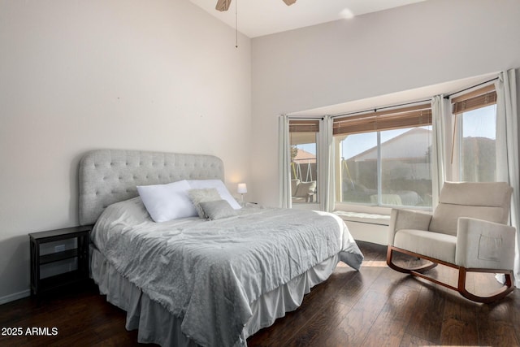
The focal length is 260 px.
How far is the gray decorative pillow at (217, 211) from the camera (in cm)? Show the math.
Edges: (199, 203), (236, 213)
Physical size ≈ 38.9 cm
Apparent size = √((236 − 199)² + (213 − 203)²) = 38 px
Depth = focal length × physical size ÷ apparent size = 260 × 38.9 ÷ 38 = 266.2 cm
